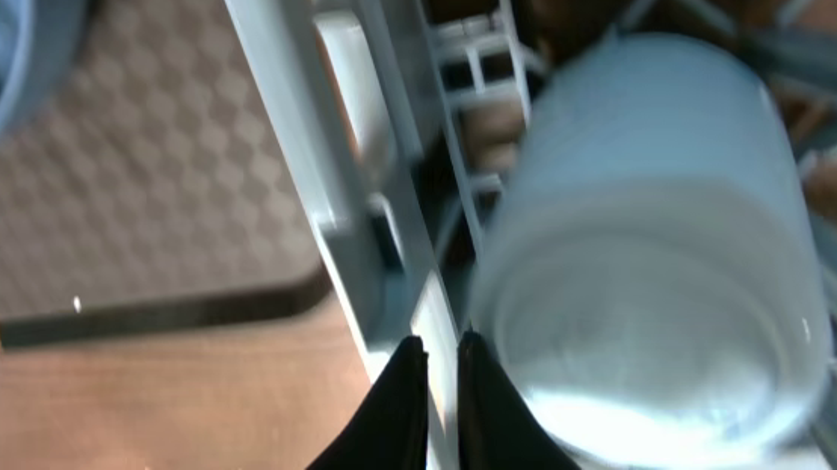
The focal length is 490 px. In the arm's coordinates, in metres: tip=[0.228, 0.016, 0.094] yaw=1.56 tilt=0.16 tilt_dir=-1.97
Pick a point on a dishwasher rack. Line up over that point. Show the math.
Dishwasher rack: at (387, 222)
Spot straight below the gripper: (471, 201)
Offset right in the picture ~ -0.015 m
Offset up in the picture ~ 0.019 m (measured parallel to the ground, though from here the point appears below the landing spot)
Picture right, in the arm's axes = (cos(yaw), sin(yaw)) = (cos(1.56), sin(1.56)) = (0.011, 1.000)
Picture up, in the arm's axes = (-sin(yaw), cos(yaw)) = (-1.000, 0.011)
Move = offset right * picture right + offset up * picture up = -0.015 * (0.011, 1.000) + 0.019 * (-1.000, 0.011) = (-0.019, -0.015) m
New position = tip + move = (0.228, 0.016) + (-0.019, -0.015) = (0.209, 0.001) m
Distance to move = sqrt((-0.019)**2 + (-0.015)**2) = 0.024 m
Lined up before moving (within 0.02 m)? 0.024 >= 0.02, so no
